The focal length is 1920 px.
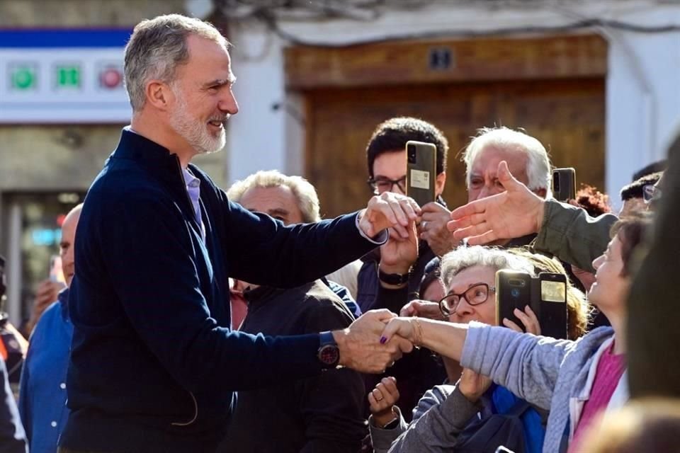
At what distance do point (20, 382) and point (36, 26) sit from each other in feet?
24.0

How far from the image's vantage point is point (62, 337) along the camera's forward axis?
24.7ft

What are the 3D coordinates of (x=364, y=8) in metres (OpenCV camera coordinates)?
(0.18, -1.57, 13.81)

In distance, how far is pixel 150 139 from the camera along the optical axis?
520cm

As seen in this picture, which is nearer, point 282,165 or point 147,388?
point 147,388

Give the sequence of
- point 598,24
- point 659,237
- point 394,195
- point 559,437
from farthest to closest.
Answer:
point 598,24, point 394,195, point 559,437, point 659,237

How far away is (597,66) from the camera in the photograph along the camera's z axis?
13129mm

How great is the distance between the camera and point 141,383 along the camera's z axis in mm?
4948

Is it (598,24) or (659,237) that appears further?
(598,24)

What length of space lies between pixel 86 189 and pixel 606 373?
10.5 metres

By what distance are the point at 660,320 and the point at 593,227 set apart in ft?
8.90

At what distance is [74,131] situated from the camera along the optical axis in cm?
1466

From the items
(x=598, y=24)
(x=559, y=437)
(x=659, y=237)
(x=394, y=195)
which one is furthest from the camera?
(x=598, y=24)

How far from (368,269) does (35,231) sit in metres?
8.01

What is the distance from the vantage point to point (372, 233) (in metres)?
5.47

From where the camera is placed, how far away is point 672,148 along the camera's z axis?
2778 millimetres

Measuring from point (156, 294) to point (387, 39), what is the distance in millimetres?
9077

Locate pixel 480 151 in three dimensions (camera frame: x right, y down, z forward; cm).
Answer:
(51, -27, 696)

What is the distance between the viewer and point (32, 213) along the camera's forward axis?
15.1 m

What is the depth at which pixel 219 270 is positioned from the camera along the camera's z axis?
17.3 ft

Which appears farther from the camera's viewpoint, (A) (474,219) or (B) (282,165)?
(B) (282,165)

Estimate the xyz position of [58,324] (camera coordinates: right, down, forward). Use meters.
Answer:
(-1.11, 0.39, 7.61)

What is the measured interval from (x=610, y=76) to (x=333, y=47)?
2.10 meters
